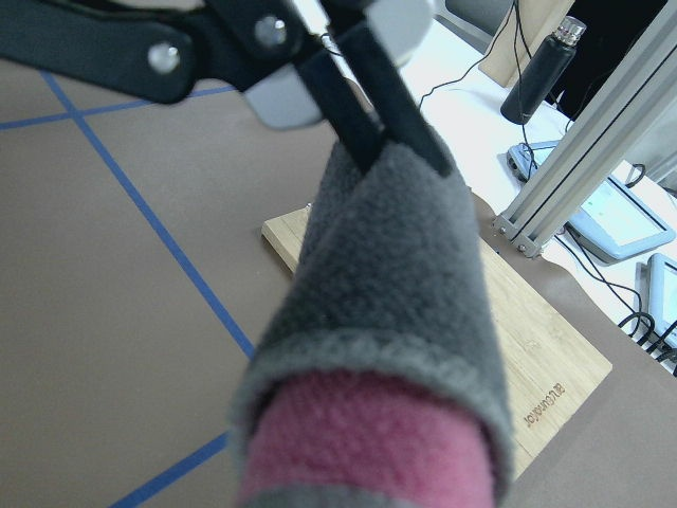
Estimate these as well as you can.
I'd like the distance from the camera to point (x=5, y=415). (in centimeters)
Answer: 33.6 cm
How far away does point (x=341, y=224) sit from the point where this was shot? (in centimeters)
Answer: 10.3 cm
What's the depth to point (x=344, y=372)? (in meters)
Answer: 0.081 m
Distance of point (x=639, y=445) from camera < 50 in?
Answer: Yes
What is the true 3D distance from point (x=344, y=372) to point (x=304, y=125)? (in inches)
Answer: 2.9 in
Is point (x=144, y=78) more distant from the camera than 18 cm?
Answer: No
